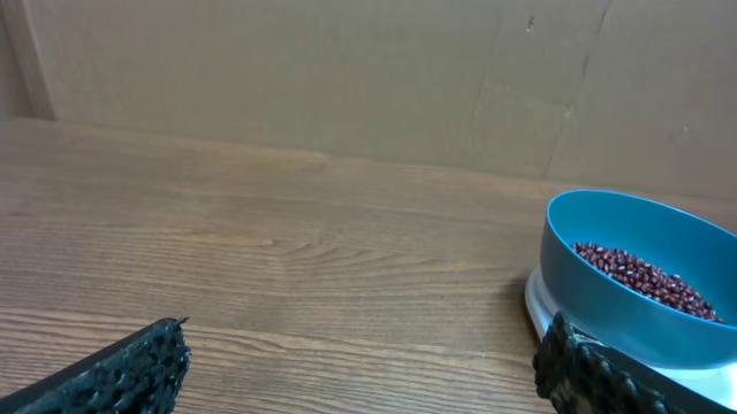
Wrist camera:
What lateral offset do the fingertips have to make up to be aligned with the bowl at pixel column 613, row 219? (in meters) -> Right by 0.235m.
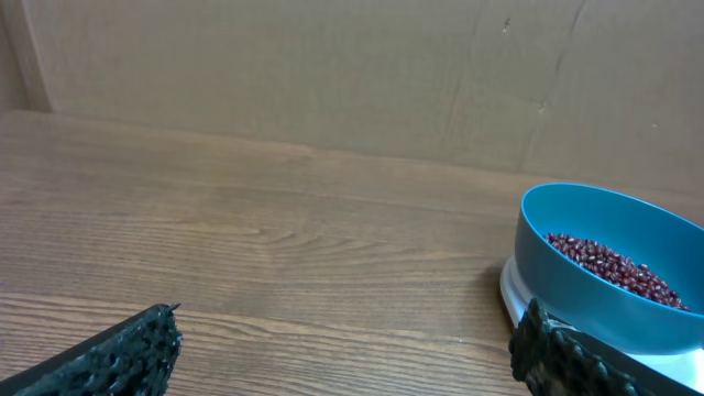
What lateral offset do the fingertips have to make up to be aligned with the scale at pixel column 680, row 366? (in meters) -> Right by 0.258m.
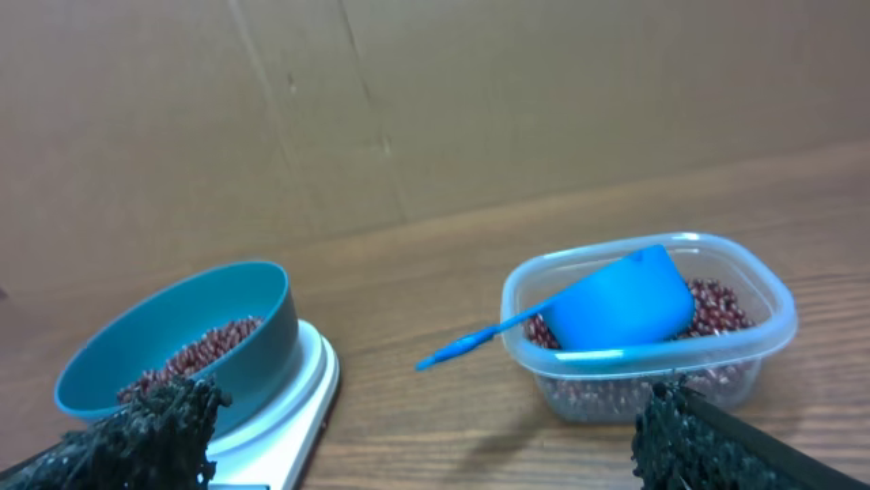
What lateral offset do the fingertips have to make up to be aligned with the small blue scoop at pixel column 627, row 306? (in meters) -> Right by 0.105m.
